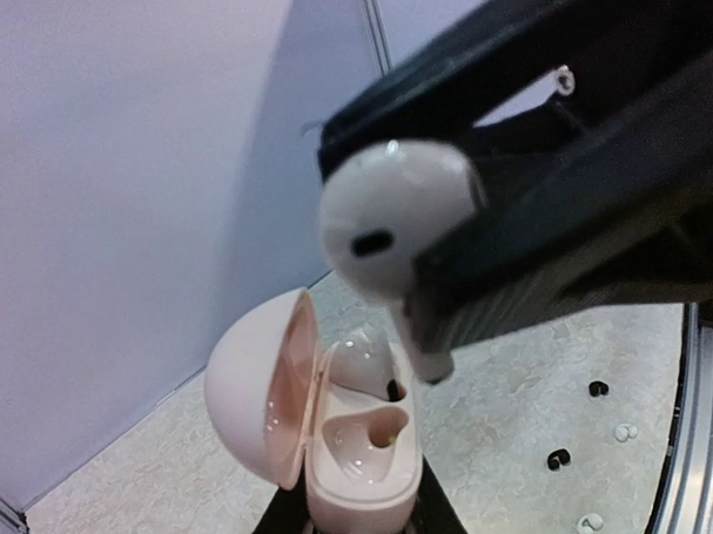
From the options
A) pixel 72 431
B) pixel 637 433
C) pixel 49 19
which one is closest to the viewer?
pixel 637 433

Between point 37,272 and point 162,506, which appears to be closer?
point 162,506

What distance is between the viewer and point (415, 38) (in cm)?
85.1

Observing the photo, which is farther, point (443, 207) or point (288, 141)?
point (288, 141)

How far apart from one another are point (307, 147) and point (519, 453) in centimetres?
68.6

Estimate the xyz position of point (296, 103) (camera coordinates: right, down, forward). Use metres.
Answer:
(-0.123, -0.336, 0.771)

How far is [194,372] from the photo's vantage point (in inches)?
27.01

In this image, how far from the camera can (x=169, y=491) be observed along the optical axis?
452mm

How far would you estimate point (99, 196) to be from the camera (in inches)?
20.46

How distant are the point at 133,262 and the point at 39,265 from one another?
0.518ft

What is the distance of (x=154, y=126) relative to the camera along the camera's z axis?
566mm

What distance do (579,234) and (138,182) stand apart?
26.03 inches

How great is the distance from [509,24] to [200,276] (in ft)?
2.320

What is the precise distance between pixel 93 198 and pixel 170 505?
0.455 m

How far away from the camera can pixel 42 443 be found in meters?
0.474

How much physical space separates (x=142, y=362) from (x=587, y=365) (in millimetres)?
699

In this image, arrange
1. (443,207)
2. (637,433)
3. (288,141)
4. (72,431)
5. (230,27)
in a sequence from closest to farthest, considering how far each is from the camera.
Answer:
(443,207) → (637,433) → (72,431) → (230,27) → (288,141)

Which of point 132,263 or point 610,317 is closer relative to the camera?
point 610,317

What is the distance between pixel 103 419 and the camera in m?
0.557

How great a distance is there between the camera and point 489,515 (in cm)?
34.7

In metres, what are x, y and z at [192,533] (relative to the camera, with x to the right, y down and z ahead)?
(-0.202, 0.329, 0.390)

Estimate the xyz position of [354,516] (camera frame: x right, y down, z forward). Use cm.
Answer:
(0.0, 4.1, 5.7)

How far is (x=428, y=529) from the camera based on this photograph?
0.204 feet
